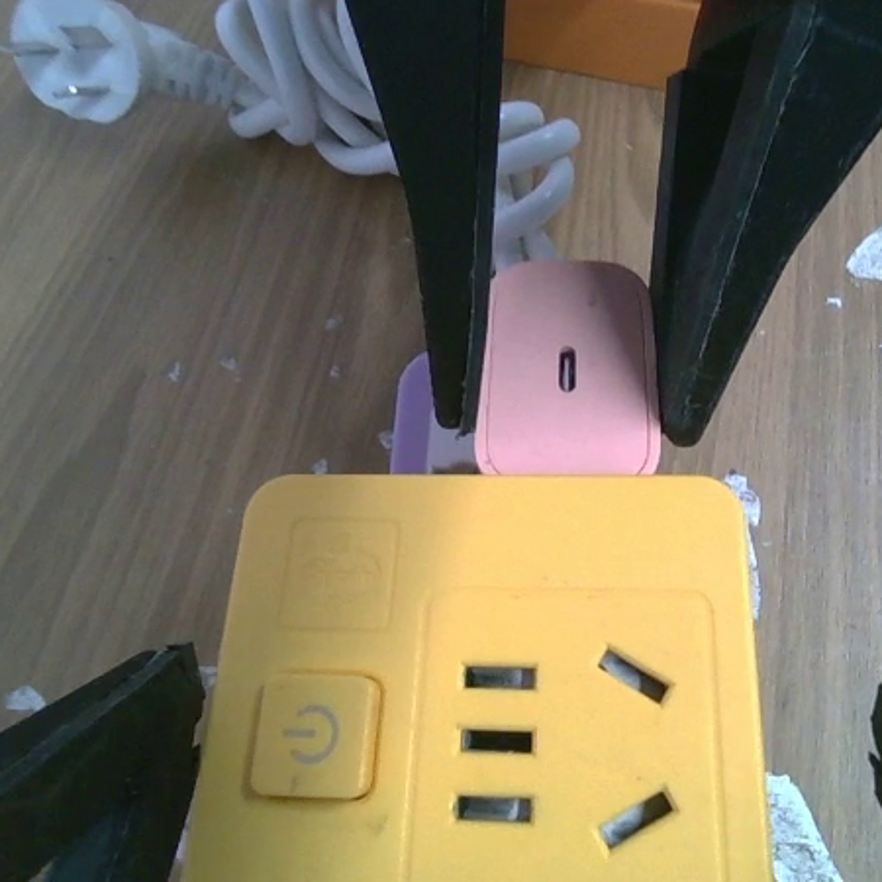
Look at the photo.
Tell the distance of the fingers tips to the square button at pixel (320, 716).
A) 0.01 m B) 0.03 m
B) 0.03 m
